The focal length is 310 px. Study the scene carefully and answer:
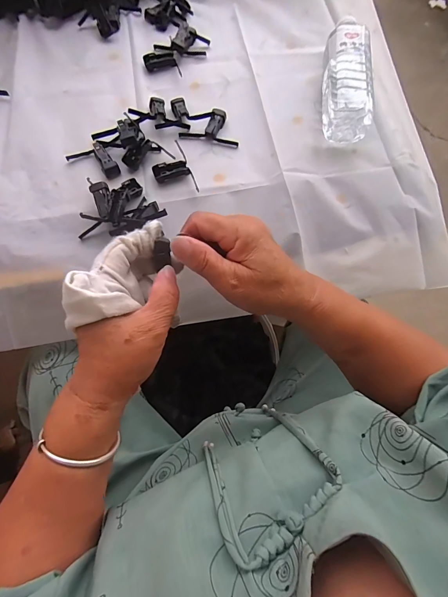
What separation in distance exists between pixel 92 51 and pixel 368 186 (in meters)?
0.462

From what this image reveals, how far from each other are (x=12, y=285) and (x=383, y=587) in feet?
1.368

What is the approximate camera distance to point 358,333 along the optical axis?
0.866 ft

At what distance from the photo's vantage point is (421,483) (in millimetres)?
191

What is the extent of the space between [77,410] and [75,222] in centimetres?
26.0

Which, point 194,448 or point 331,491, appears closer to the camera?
point 331,491

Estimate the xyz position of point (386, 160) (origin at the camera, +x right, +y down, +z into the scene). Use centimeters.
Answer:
(22.8, -19.4, 43.8)

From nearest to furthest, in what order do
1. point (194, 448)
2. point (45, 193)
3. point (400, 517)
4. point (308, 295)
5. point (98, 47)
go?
point (400, 517) → point (308, 295) → point (194, 448) → point (45, 193) → point (98, 47)

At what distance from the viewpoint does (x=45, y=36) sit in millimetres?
486

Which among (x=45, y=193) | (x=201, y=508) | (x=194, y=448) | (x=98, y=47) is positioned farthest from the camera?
(x=98, y=47)

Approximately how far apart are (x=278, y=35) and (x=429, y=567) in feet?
2.177

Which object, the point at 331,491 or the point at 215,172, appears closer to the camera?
the point at 331,491

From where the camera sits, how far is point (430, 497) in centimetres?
18.4

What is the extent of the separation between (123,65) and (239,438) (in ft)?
1.793

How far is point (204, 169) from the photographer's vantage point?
0.426 m

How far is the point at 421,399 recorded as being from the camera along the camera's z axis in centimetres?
26.8

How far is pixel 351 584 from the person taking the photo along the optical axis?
0.534 feet

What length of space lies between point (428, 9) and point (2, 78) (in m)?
1.948

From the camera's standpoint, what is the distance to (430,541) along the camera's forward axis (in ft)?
0.540

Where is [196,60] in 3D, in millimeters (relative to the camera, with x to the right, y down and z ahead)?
(-44, -375, 491)

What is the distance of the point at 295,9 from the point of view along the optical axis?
529 millimetres

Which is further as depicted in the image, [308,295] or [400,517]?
[308,295]

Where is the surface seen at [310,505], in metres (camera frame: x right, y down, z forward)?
(0.054, 0.129, 0.195)
